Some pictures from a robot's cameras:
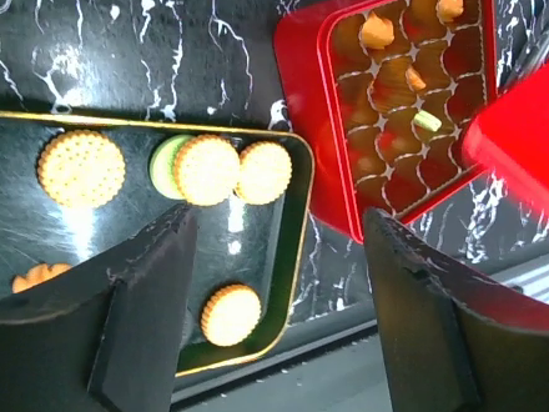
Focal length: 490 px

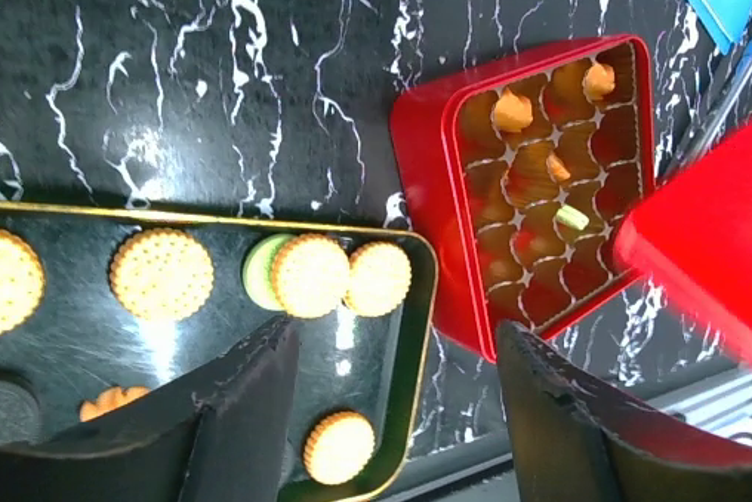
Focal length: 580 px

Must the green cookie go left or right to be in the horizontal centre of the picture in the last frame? right
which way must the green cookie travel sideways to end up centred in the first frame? right
